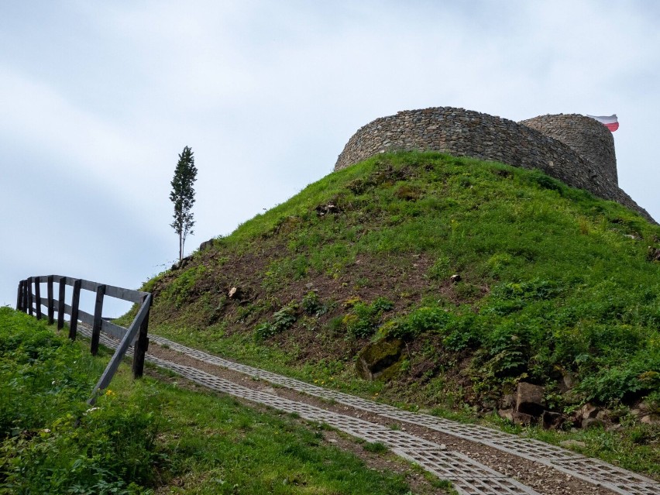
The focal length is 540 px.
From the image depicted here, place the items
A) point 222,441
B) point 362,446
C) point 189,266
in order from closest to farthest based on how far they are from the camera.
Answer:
point 222,441 → point 362,446 → point 189,266

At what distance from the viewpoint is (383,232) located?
15.3 metres

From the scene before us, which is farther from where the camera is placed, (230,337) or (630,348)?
(230,337)

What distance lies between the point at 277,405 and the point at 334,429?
1315 mm

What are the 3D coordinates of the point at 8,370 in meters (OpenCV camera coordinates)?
(-3.18, 1.22, 5.36)

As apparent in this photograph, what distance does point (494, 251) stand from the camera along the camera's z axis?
13070 mm

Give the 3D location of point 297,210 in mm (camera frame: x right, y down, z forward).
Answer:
(-1171, -1322, 19234)

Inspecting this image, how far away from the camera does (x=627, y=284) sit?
10648 mm

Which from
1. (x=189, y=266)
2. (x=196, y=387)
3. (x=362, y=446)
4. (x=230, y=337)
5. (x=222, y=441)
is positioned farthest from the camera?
(x=189, y=266)

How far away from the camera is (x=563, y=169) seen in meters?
22.1

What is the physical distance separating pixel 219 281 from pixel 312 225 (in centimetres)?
346

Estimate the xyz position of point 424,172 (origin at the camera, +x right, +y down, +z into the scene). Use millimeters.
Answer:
(3317, -2648, 19062)

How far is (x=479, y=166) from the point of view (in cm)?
1931

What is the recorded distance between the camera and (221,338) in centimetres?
1326

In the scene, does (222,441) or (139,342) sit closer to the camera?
(222,441)

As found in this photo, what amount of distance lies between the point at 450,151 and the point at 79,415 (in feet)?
61.1

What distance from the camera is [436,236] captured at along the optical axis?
47.2 feet

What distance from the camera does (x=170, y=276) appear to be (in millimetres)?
18953

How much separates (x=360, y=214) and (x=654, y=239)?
8.30 metres

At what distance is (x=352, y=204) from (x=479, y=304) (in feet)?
26.2

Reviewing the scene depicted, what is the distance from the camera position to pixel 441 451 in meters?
5.86

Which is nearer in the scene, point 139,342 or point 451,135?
point 139,342

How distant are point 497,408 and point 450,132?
1547 cm
